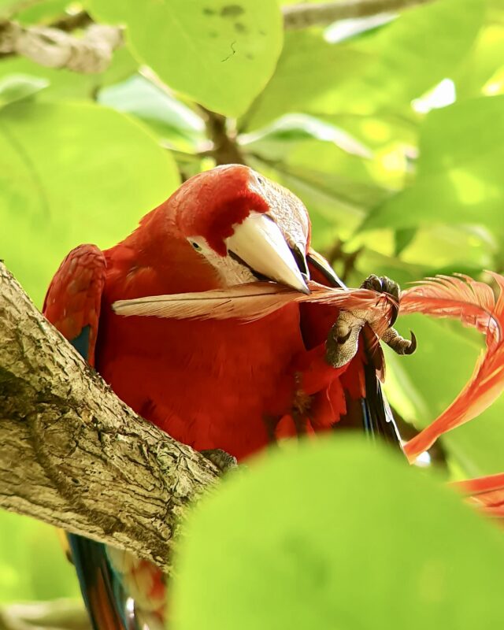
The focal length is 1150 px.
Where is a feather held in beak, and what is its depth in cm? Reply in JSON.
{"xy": [258, 303], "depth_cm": 85.7}
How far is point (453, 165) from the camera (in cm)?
113.6
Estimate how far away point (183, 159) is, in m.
1.27
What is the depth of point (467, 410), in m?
0.92
